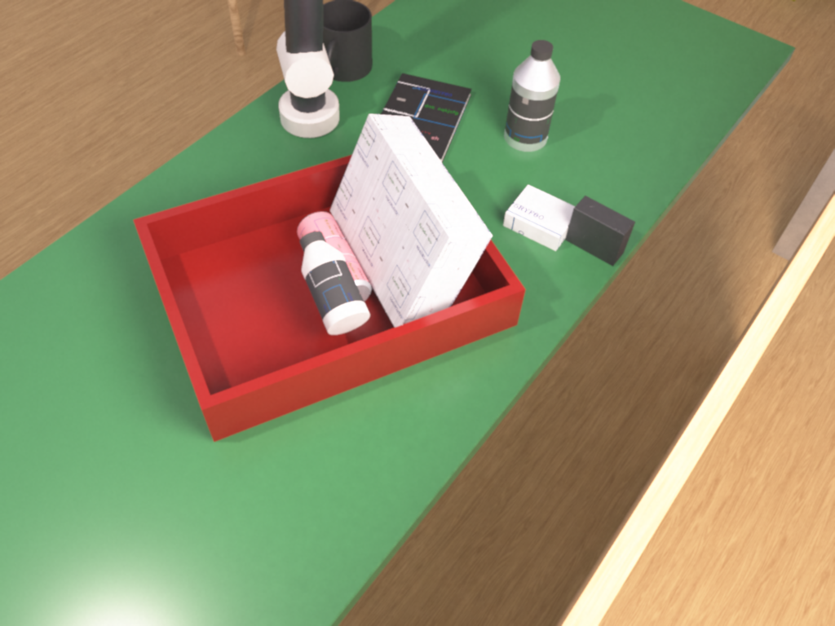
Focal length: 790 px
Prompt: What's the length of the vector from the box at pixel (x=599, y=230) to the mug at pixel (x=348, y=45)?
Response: About 0.50 m.

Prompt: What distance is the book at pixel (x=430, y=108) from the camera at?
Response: It's 1.24 m away.

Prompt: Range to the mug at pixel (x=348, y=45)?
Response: 1.24 m from the camera.

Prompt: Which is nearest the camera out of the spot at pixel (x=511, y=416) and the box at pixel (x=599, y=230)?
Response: Looks like the box at pixel (x=599, y=230).

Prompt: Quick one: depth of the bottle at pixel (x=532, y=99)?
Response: Close to 1.13 m.

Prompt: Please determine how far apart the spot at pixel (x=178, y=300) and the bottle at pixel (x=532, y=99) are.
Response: Estimated: 0.56 m.

